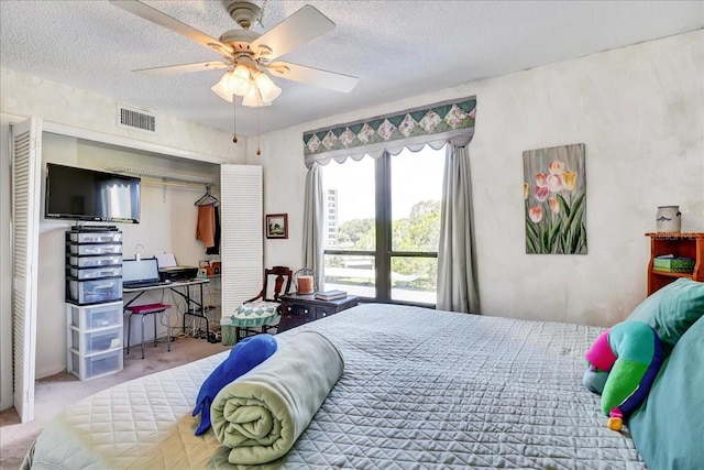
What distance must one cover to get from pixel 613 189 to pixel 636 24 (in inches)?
40.8

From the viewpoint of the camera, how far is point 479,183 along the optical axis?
3.01 m

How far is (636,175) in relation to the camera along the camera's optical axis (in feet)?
7.89

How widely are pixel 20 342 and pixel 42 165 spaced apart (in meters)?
1.58

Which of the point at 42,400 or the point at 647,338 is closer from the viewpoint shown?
the point at 647,338

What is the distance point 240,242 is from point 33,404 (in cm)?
224

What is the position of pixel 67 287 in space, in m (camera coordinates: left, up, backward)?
(2.68, -0.50, -3.30)

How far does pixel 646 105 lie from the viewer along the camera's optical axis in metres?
2.37

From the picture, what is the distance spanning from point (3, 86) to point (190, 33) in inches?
85.8

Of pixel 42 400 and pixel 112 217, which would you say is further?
pixel 112 217

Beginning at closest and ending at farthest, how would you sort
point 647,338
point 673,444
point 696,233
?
point 673,444 → point 647,338 → point 696,233

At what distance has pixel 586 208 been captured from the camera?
257 centimetres

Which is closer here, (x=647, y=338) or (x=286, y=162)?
(x=647, y=338)

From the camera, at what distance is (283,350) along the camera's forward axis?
126cm

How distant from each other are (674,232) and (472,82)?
5.97ft

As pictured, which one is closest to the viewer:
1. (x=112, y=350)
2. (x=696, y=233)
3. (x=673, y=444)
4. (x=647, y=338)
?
(x=673, y=444)

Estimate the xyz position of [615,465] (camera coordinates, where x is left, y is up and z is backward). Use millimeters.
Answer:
(-652, -569, -867)

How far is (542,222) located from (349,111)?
2.17m

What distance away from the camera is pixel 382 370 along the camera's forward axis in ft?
4.85

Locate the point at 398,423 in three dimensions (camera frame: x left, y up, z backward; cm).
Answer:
(-14, -58, -108)

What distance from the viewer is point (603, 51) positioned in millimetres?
2488

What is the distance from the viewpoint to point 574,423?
1.06 m

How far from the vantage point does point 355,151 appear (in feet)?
12.0
